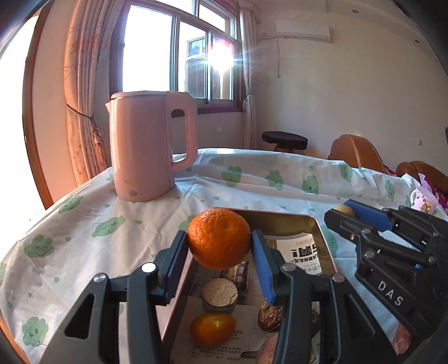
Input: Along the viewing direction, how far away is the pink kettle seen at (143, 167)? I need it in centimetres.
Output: ~30.4 centimetres
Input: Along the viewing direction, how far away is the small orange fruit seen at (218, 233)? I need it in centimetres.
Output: ~10.7 centimetres
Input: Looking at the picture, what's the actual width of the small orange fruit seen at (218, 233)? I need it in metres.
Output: ~0.042 metres
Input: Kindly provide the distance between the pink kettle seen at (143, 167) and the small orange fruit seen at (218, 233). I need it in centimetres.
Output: ~25.4 centimetres
